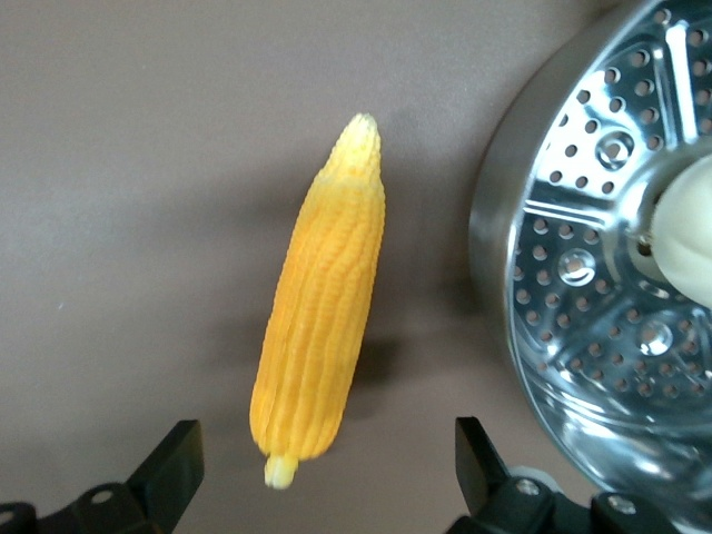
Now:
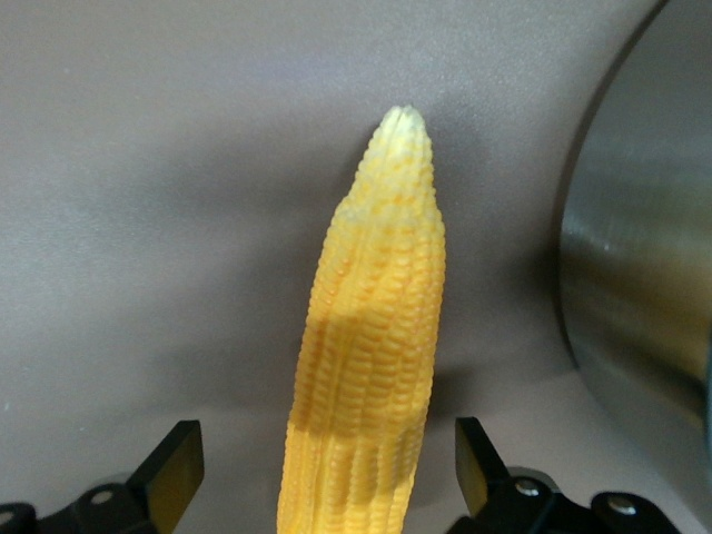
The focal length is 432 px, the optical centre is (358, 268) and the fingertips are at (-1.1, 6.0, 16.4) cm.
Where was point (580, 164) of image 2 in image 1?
[481, 173]
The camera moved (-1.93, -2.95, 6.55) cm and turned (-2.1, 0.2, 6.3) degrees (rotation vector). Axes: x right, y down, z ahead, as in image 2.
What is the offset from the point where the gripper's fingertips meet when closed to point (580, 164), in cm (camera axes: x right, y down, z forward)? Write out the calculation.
Match in image 1: (481, 173)
Lens distortion: small
With the camera's turn undone = (481, 173) rotated by (2.1, -0.2, -6.3) degrees = (468, 143)
Shift in x = 468 − 580 = -112 px
Pixels from centre = 468 − 358 = 110 px
Depth = (focal length × move right − pixels from centre × move ahead) ÷ shift = (432 × (-1.93) − 110 × 6.55) ÷ (-112) = (-833.76 − 720.5) ÷ (-112) = -1554.26 ÷ (-112) = 13.9 cm
Right of the camera = (x − centre x) × depth ÷ focal length = (580 − 358) × 13.9 ÷ 432 = 7.1 cm
Down from the camera = (y − centre y) × depth ÷ focal length = (164 − 268) × 13.9 ÷ 432 = -3.3 cm
Offset = (right, down, depth) − fingertips = (7.1, -3.3, 13.9) − (-1.1, 6.0, 16.4) = (8.2, -9.3, -2.5) cm
Between the fingers? no
